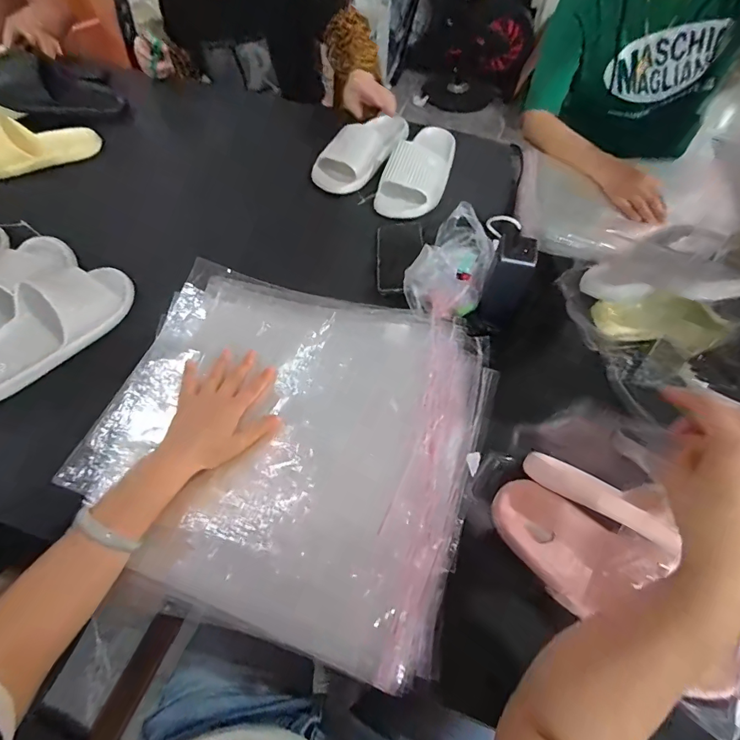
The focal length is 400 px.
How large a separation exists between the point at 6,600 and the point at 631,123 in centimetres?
129.2

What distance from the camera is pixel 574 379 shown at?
1.750 ft

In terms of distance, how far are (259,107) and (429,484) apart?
1.183 metres

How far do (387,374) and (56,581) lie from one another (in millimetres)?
403

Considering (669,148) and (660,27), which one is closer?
(660,27)

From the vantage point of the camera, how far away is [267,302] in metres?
0.573

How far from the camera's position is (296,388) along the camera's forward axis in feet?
1.722

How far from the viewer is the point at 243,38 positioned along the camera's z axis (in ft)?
3.397

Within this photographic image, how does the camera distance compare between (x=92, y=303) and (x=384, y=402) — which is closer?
(x=384, y=402)

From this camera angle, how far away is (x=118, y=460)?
18.49 inches

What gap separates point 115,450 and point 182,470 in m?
0.081

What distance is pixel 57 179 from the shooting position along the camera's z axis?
86.7 centimetres

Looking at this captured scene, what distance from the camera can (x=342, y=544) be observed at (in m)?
0.440

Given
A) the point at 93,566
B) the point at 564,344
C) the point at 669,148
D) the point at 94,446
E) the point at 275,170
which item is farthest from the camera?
the point at 275,170

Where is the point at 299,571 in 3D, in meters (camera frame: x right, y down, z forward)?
(-0.076, 0.217, 0.433)

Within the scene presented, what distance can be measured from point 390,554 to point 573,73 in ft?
3.450

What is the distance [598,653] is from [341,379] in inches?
14.42

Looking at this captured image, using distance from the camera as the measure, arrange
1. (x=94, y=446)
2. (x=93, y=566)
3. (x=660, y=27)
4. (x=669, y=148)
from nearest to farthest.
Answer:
1. (x=93, y=566)
2. (x=94, y=446)
3. (x=660, y=27)
4. (x=669, y=148)

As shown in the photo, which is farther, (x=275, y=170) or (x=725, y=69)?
(x=275, y=170)

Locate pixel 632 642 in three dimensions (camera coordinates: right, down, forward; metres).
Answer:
(0.188, 0.195, 0.287)

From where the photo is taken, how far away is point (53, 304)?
0.546 m

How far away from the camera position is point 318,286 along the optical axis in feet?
2.787

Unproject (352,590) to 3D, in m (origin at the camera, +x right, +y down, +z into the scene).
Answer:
(-0.018, 0.228, 0.415)
